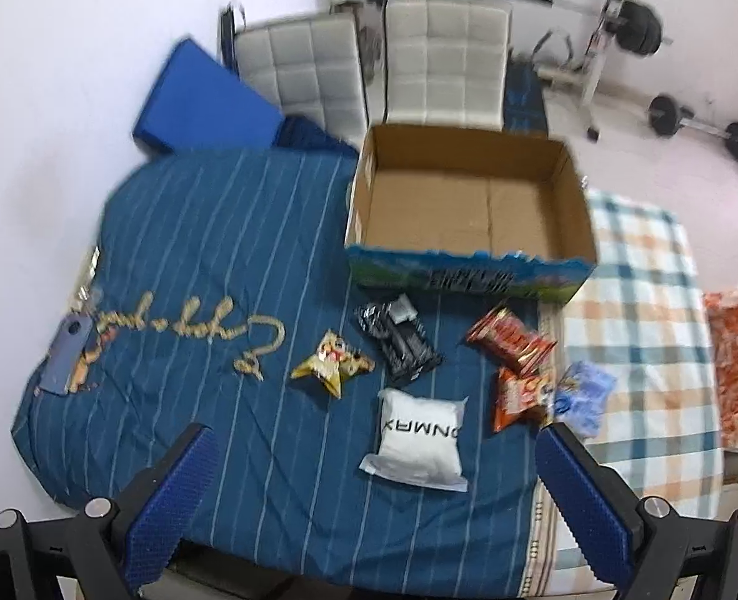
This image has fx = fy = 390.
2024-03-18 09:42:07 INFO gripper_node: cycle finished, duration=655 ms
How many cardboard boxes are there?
Just one
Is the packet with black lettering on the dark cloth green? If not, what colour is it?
White
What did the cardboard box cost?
Unknown
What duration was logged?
655 ms
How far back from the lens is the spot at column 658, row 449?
17.6 in
